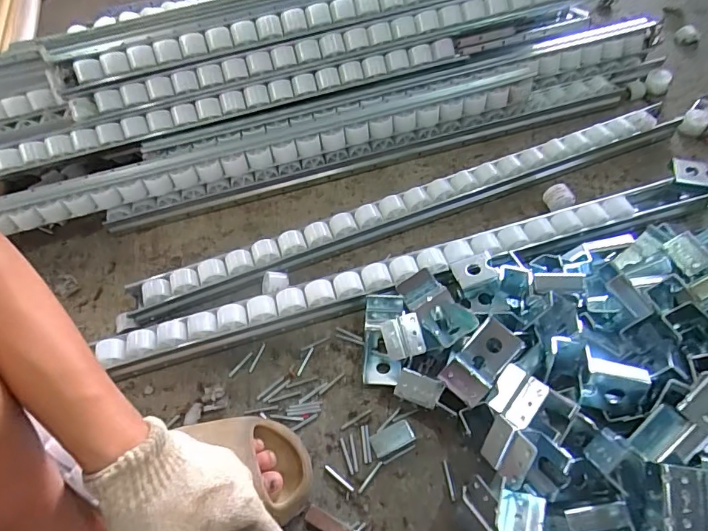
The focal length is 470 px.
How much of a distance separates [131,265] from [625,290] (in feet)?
2.037

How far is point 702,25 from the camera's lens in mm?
858

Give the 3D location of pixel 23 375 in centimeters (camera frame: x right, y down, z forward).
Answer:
(-19.8, 6.5, 28.1)

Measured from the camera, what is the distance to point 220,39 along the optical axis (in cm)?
65.9

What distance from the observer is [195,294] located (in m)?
0.602

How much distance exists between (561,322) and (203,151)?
51.7 centimetres

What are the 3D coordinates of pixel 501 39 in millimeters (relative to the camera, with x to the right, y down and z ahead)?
(234, -359, 747)

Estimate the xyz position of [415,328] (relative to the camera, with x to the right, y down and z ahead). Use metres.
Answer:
(0.066, 0.069, 0.509)

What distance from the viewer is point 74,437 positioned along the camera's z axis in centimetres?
28.4

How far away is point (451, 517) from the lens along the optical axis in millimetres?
457

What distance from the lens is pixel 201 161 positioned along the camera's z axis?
65.3 cm

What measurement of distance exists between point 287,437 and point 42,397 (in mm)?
251

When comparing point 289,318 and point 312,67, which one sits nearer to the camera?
point 289,318

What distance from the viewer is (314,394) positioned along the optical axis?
1.758 ft

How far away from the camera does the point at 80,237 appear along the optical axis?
708 millimetres

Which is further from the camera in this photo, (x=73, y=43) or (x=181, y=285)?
(x=73, y=43)

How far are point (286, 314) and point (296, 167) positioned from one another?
239mm

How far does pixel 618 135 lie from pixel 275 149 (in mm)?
485

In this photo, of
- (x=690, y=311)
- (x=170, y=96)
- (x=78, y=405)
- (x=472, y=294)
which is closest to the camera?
(x=78, y=405)

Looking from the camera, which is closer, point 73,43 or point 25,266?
point 25,266

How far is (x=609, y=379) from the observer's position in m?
0.437

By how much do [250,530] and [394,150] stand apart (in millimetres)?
541

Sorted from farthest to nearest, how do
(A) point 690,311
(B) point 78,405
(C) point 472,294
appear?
(C) point 472,294, (A) point 690,311, (B) point 78,405
